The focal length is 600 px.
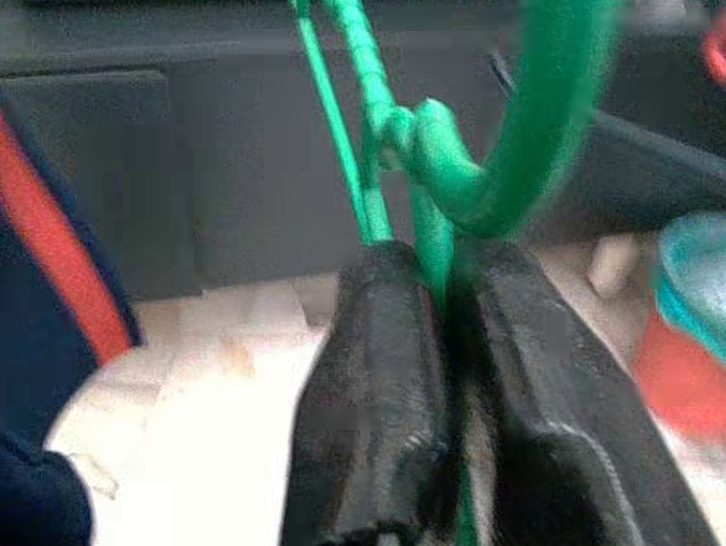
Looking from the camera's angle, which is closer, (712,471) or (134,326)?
(134,326)

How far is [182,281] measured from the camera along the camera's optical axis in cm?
80.6

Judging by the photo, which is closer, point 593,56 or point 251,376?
point 593,56

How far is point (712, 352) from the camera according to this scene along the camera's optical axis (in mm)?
812

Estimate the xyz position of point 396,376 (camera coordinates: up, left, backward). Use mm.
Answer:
(-10, -3, -59)

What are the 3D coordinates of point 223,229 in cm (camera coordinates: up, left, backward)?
(5.5, 18.1, -76.5)

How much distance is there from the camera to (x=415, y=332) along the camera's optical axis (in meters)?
0.065

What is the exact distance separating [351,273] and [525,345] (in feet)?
0.090

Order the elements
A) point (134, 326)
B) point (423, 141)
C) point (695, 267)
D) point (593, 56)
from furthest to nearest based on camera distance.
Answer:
point (695, 267)
point (134, 326)
point (423, 141)
point (593, 56)

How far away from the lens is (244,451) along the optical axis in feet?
3.007

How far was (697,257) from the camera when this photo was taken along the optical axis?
920 millimetres

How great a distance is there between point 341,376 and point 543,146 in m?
0.031

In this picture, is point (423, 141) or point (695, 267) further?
point (695, 267)

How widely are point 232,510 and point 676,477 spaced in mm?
877

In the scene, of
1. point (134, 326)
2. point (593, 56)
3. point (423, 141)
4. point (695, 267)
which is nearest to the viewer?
point (593, 56)

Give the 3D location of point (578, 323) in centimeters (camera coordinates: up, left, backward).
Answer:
(-0.6, -2.4, -6.7)

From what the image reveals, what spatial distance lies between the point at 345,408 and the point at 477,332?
0.019 m

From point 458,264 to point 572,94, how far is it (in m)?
0.028

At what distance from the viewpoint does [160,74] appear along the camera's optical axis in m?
0.604

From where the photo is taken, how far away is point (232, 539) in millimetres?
812

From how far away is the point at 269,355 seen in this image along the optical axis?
106.8 centimetres

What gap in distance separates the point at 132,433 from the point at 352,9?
92.7 centimetres

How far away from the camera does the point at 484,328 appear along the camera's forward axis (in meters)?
0.066
